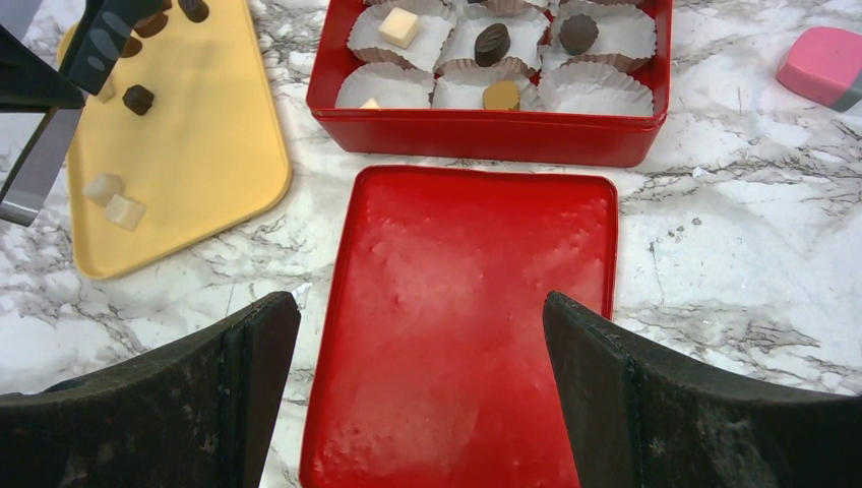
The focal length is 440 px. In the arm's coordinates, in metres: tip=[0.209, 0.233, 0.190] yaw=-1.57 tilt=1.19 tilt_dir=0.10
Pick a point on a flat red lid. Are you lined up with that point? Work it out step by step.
Flat red lid: at (478, 306)
Spot straight below the gripper: (483, 346)
Offset right in the picture ≈ -0.003 m
Offset up in the picture ≈ 0.028 m
Picture right, in the arm's axes = (cos(yaw), sin(yaw)) = (cos(-1.57), sin(-1.57)) = (0.001, -1.000)
Picture up, in the arm's axes = (-sin(yaw), cos(yaw)) = (1.000, 0.001)
Move = offset right * picture right + offset up * picture up = -0.003 * (0.001, -1.000) + 0.028 * (1.000, 0.001) = (0.028, 0.003) m
Goal = tip + move = (0.209, 0.233) + (0.028, 0.003) = (0.237, 0.236) m
Distance to move = sqrt(0.028^2 + 0.003^2) = 0.028 m
Lined up (within 0.02 m)? 0.028 >= 0.02, so no
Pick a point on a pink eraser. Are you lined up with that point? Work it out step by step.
Pink eraser: at (823, 63)
Spot straight below the gripper: (483, 346)
Offset right in the picture ≈ 0.238 m
Offset up in the picture ≈ 0.178 m
Picture right, in the arm's axes = (cos(yaw), sin(yaw)) = (cos(-1.57), sin(-1.57)) = (0.001, -1.000)
Picture up, in the arm's axes = (-sin(yaw), cos(yaw)) = (1.000, 0.001)
Move = offset right * picture right + offset up * picture up = 0.238 * (0.001, -1.000) + 0.178 * (1.000, 0.001) = (0.178, -0.238) m
Goal = tip + move = (0.209, 0.233) + (0.178, -0.238) = (0.387, -0.005) m
Distance to move = sqrt(0.178^2 + (-0.238)^2) = 0.297 m
Lined up (within 0.02 m)? 0.297 >= 0.02, so no
